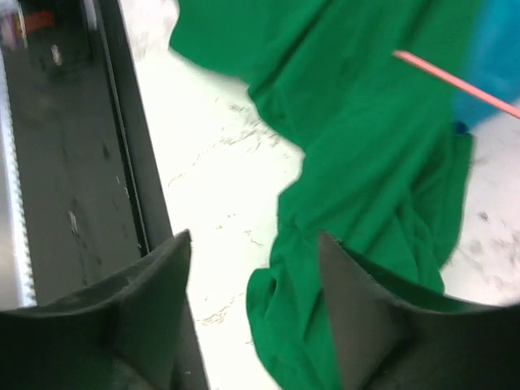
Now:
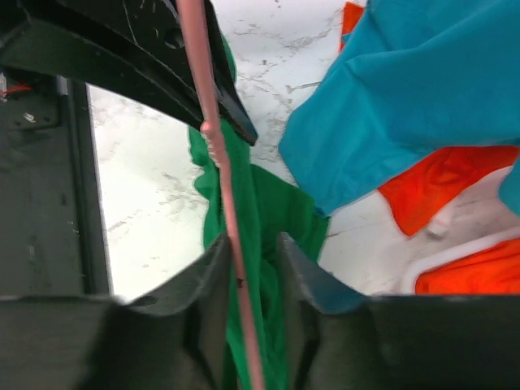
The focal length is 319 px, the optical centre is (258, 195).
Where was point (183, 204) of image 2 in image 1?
[259, 141]
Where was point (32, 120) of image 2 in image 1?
[58, 62]
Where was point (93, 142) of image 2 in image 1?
[135, 78]
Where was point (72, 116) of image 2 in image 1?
[107, 51]
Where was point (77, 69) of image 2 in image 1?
moved
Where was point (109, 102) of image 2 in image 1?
[149, 28]
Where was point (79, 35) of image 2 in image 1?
moved
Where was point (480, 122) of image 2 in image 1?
out of view
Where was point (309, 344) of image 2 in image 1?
on the gripper
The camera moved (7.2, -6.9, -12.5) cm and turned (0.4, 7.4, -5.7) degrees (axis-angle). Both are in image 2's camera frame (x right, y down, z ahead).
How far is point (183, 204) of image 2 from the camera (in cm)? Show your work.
Same point in image 1: (259, 141)
Lens distortion: small
Corrected for the turn = (259, 141) rotated by (-0.4, -7.4, 5.7) degrees = (223, 141)
Shift in y = 141 - 204 = -63 px
Pixels from centre = 141 - 195 = -54 px
Depth = (focal length × move down - pixels from centre × move ahead) / shift = (319 × (-6.9) - (-54) × (-12.5)) / (-63) = (-2201.1 - 675) / (-63) = -2876.1 / (-63) = 45.7 cm
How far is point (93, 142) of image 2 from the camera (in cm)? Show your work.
Same point in image 1: (135, 78)
Lens distortion: small
Corrected for the turn = (135, 78) rotated by (-0.4, -7.4, 5.7) degrees = (99, 59)
Shift in y = 59 - 142 = -83 px
Pixels from centre = 59 - 195 = -136 px
Depth = (focal length × move down - pixels from centre × move ahead) / shift = (319 × (-6.9) - (-136) × (-12.5)) / (-83) = (-2201.1 - 1700) / (-83) = -3901.1 / (-83) = 47.0 cm
